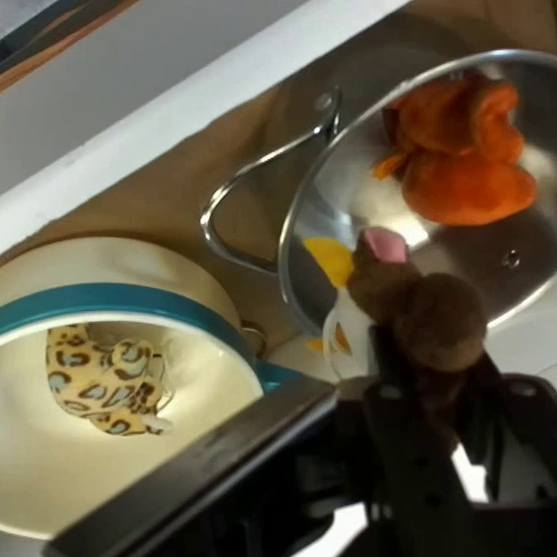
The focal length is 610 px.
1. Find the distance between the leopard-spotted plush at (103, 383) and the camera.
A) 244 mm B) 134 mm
A
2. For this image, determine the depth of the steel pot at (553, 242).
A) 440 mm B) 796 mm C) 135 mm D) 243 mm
D
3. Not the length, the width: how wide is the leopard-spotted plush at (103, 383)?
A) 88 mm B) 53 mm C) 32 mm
B
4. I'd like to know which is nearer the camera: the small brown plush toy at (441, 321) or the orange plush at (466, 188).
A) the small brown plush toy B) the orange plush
A
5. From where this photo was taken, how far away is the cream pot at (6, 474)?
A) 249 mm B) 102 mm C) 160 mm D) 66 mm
A
